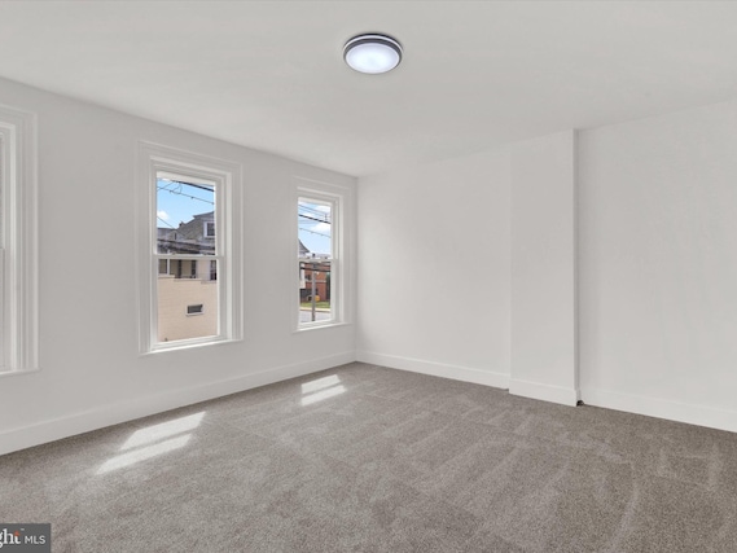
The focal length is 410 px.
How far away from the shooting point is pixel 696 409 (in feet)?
10.6

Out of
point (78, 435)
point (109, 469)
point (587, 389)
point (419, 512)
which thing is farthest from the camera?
point (587, 389)

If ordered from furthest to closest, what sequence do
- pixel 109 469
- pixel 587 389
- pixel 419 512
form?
pixel 587 389, pixel 109 469, pixel 419 512

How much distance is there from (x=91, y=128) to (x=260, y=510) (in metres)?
3.04

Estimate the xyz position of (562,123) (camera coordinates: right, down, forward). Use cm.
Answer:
(171, -134, 360)

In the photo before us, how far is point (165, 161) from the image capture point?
12.2 feet

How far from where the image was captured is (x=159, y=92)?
3.01 meters

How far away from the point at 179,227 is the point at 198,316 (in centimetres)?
88

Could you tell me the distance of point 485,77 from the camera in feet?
8.98

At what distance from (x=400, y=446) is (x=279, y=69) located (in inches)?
104

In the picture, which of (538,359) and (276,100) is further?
(538,359)

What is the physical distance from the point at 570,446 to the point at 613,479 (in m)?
0.47

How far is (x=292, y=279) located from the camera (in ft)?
15.6

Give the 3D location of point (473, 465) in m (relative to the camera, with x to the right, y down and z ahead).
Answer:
(0.66, 1.19, 2.59)

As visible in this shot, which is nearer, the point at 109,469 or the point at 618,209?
the point at 109,469

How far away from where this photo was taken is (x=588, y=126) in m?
3.67

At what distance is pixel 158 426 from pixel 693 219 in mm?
4558

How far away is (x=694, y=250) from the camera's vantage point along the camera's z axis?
3248mm

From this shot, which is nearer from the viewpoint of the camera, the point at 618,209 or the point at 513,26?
the point at 513,26

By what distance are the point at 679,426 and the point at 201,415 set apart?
3876 mm

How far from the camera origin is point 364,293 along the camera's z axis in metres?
5.60

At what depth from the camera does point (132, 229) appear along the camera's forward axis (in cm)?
347

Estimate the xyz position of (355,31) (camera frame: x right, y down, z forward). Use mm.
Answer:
(-70, -1341, 2261)
